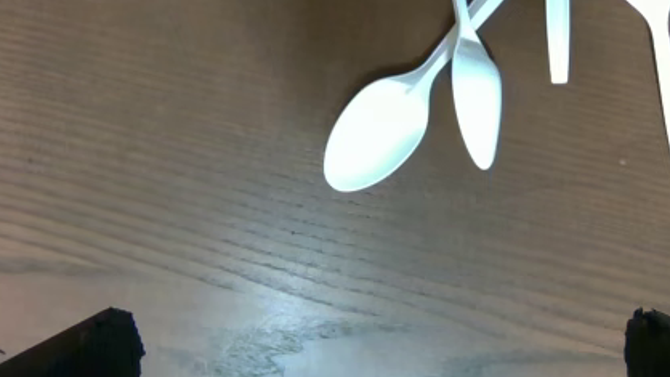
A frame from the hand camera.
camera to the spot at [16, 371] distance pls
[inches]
about 2.9 inches
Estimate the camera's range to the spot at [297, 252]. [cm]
about 26.1 centimeters
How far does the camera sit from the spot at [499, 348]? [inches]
about 10.3 inches
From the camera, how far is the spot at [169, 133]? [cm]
about 25.7 centimeters
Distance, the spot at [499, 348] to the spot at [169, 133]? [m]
about 0.195 meters
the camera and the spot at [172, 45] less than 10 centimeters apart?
no
